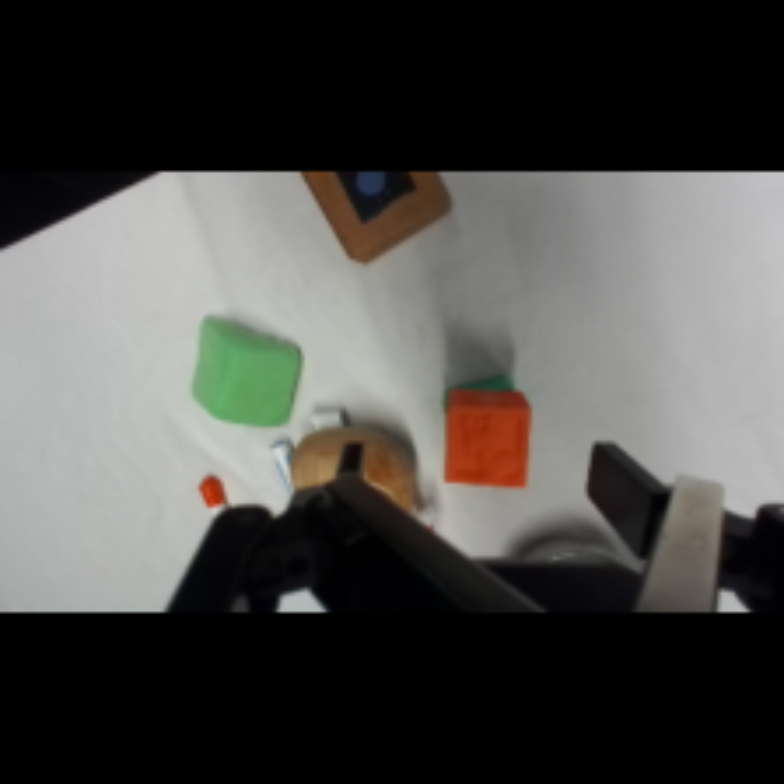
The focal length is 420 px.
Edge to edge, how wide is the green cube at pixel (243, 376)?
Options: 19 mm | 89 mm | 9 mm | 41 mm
89 mm
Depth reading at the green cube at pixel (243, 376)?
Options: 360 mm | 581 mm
360 mm
